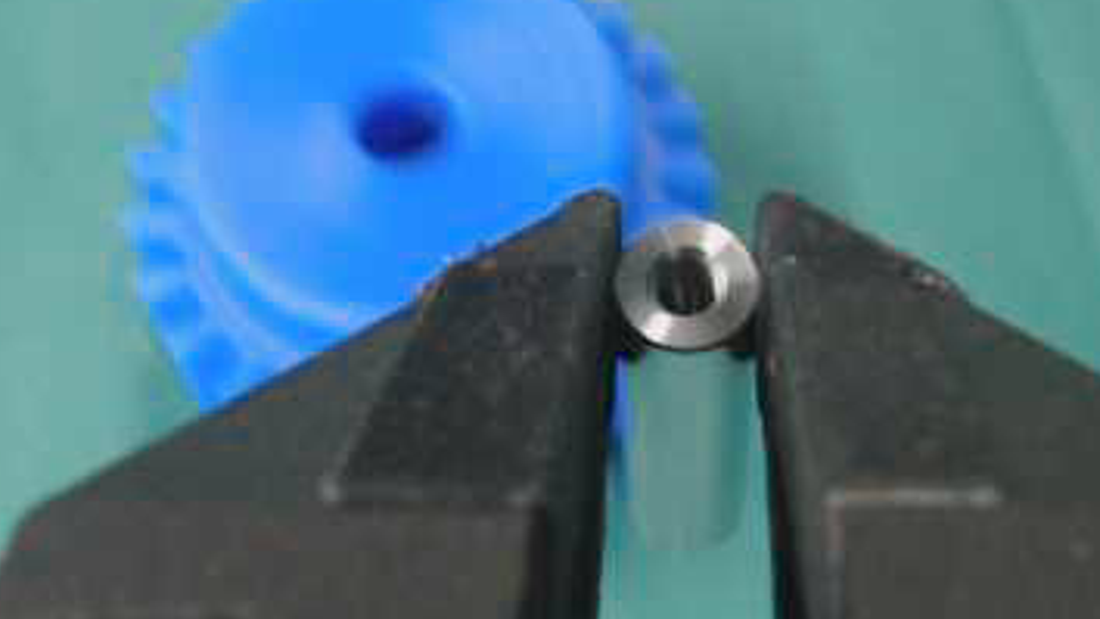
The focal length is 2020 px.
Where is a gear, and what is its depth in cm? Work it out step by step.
Pixel: (405, 185)
Edge pixels: (128, 233), (637, 34)
Span in the image = sqrt((637 - 128)^2 + (233 - 34)^2) = 547 px
True span: about 7.5 cm
Distance = focal length * true span / span in the image = 2020 * 7.5 / 547 = 27.7 cm
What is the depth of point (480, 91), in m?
0.27
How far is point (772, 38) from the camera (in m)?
0.32
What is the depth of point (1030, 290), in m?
0.30
